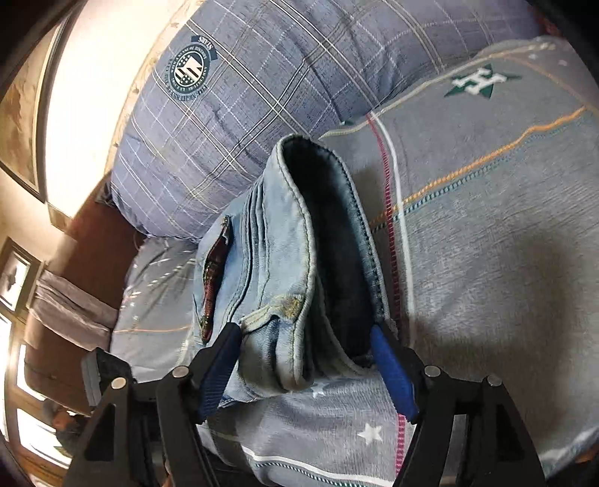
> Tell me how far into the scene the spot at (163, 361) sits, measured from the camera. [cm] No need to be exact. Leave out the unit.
38
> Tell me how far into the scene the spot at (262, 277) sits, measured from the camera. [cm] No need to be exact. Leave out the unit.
14
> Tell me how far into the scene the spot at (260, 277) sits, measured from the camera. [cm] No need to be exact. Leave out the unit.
14
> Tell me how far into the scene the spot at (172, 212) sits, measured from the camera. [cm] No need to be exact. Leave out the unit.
57
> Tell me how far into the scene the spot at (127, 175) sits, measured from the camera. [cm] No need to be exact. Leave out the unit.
52
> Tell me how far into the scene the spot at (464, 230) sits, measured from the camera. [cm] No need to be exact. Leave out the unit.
12
